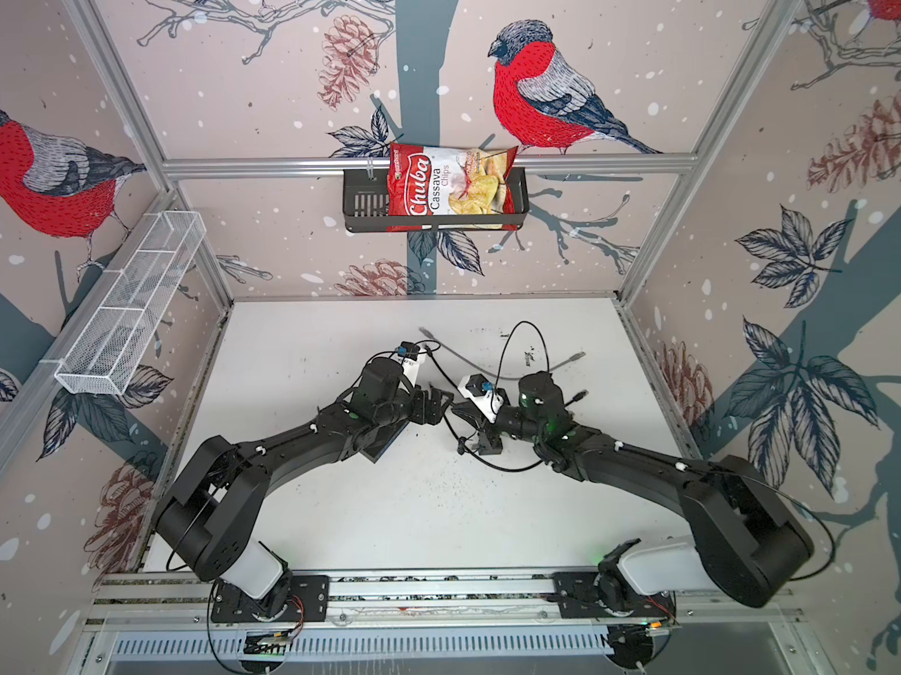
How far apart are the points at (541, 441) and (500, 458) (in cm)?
25.4
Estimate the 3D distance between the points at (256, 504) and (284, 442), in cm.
8.9
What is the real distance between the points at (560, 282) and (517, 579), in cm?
82.7
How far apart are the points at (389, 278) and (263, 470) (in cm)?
85.5
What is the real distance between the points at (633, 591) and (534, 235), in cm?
84.1
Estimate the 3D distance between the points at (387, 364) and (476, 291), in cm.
65.5
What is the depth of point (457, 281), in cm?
126.6
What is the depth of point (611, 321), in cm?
119.7
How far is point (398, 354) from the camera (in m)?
0.786
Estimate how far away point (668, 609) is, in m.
0.729
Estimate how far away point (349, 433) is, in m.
0.622
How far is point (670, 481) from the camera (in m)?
0.495
